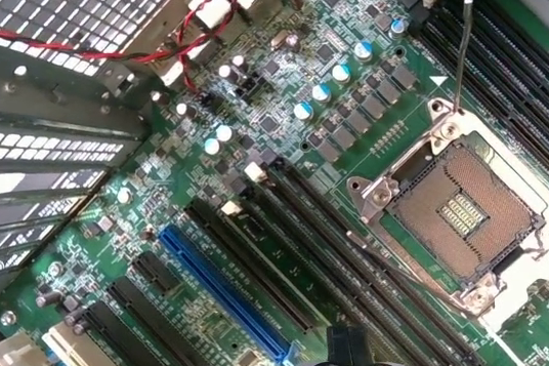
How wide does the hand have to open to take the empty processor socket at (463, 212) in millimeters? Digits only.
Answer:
59
